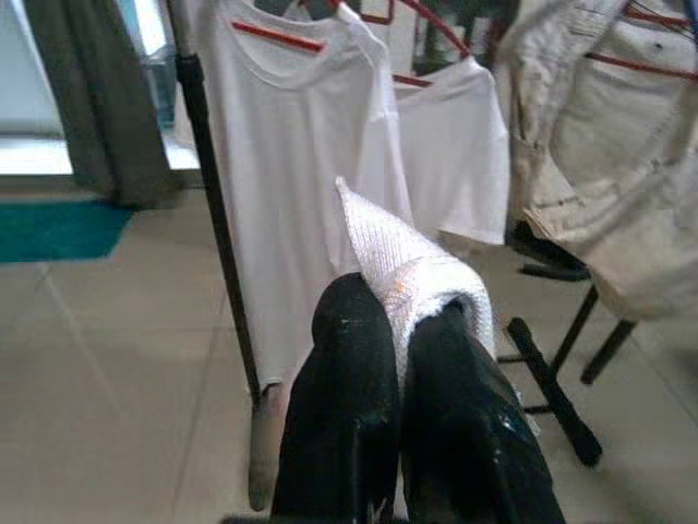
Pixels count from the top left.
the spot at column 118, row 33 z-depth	1.26 metres
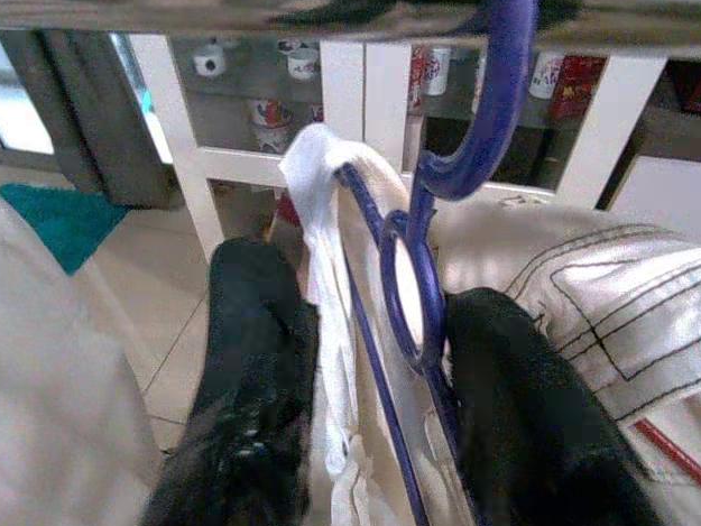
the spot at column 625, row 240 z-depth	0.16 metres
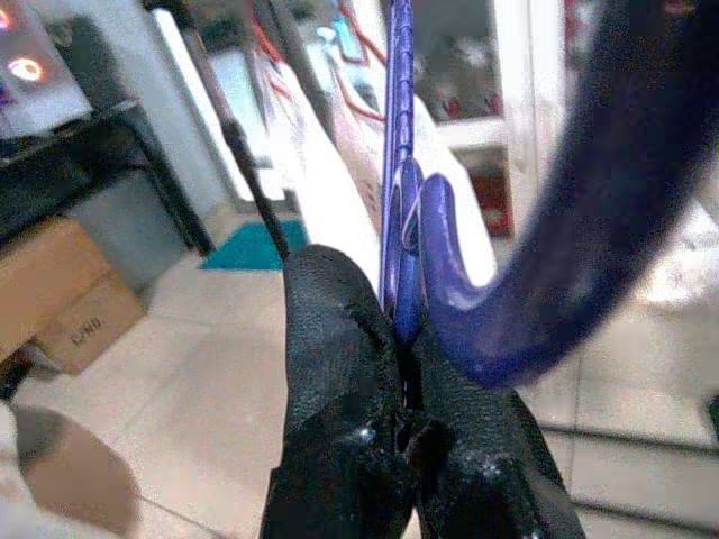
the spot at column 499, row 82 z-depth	1.02 metres
